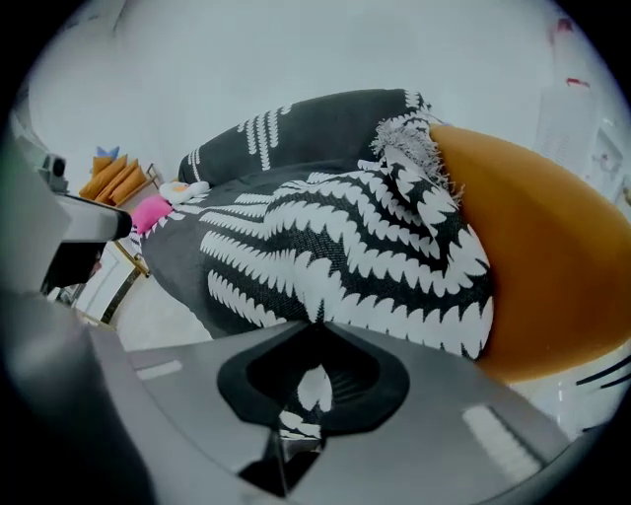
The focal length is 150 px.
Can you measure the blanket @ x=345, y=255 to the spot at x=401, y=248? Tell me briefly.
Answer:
Around 8.0 cm, point to point.
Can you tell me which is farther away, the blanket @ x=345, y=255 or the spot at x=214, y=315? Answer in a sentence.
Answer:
My answer is the spot at x=214, y=315.
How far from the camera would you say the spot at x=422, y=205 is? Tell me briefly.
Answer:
Depth: 15.9 cm.
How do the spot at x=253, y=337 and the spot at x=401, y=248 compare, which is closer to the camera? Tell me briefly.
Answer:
The spot at x=253, y=337, I think.
